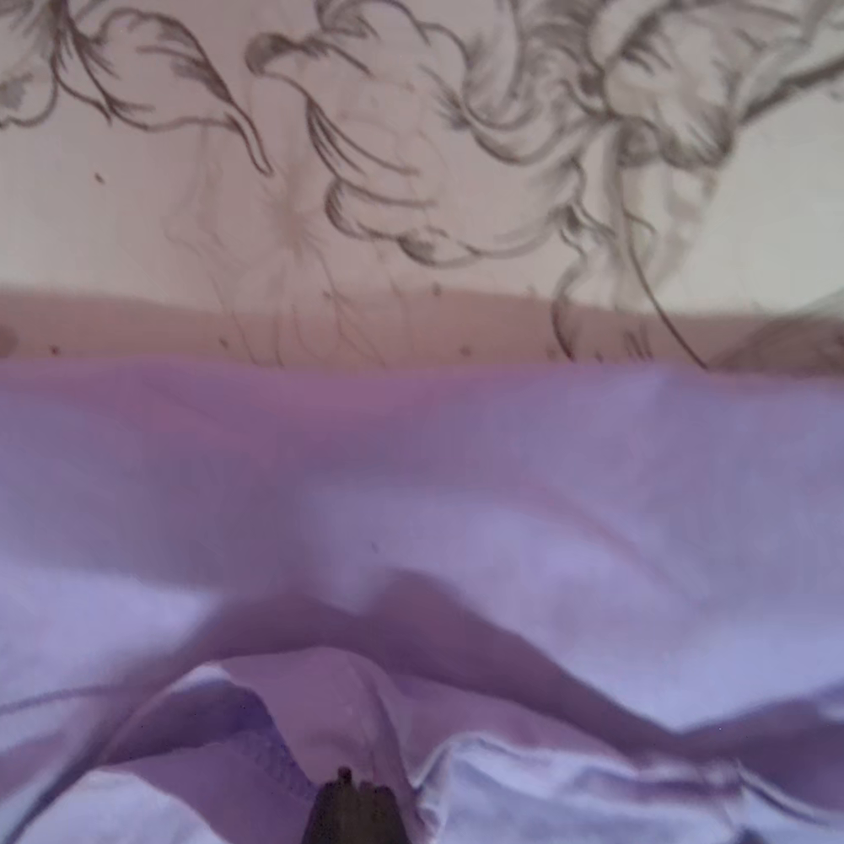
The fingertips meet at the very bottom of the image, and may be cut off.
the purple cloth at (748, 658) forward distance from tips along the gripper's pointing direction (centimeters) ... 2
